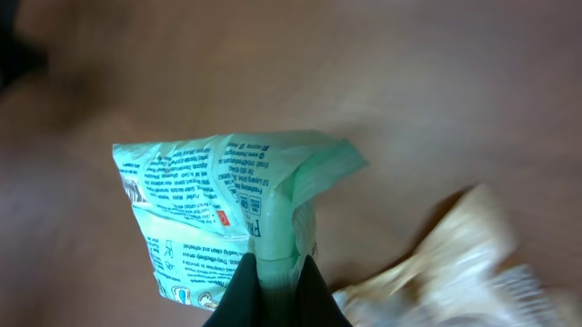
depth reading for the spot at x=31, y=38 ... 14.2 inches.
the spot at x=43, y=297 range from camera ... 14.8 inches.
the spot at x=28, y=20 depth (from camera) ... 14.2 inches.
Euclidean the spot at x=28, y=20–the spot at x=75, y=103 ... 4.9 inches.
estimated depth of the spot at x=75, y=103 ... 13.7 inches.
